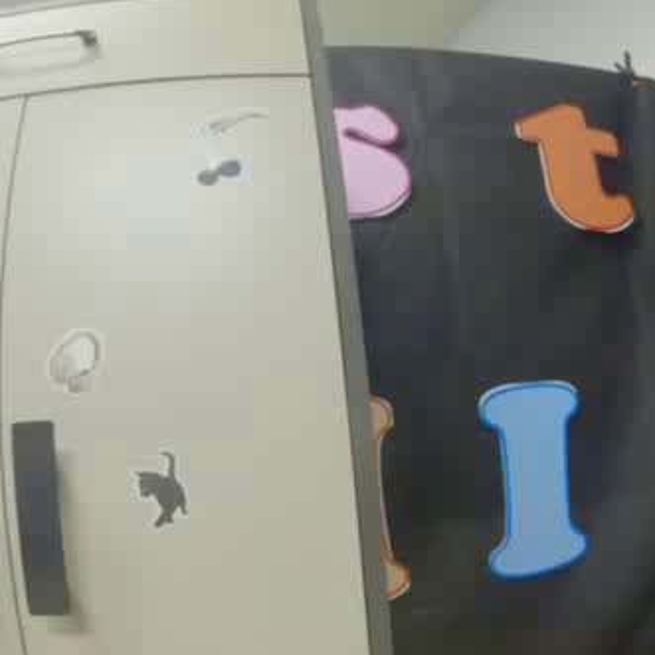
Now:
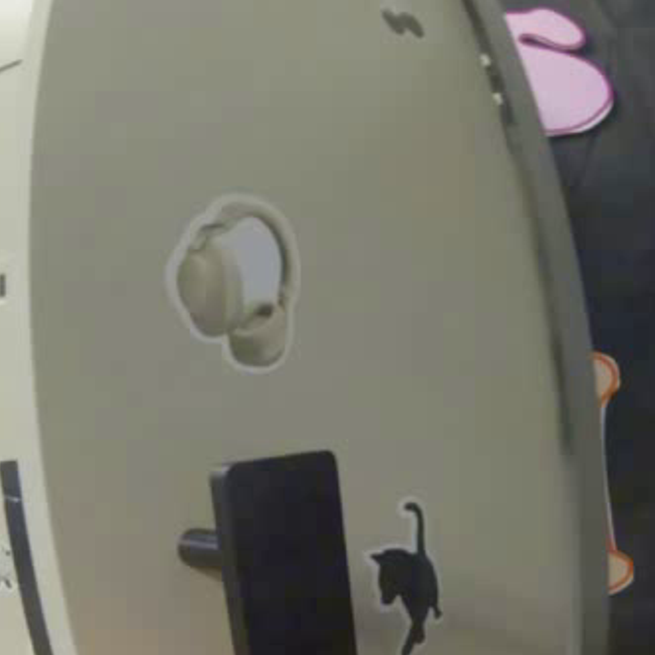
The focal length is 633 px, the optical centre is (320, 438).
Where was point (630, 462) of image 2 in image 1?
[397, 481]
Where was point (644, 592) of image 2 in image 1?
[418, 599]
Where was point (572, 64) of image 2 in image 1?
[382, 157]
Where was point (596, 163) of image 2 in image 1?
[386, 243]
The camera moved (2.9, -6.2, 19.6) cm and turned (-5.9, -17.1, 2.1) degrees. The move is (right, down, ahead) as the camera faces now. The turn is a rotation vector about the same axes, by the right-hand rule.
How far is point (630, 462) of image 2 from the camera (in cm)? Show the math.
Match in image 1: (397, 481)
Lens distortion: too large to triangulate
Depth by eye ≈ 68.4 cm
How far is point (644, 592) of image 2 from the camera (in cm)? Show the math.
Match in image 1: (418, 599)
Lens distortion: too large to triangulate
Depth by eye ≈ 69.9 cm
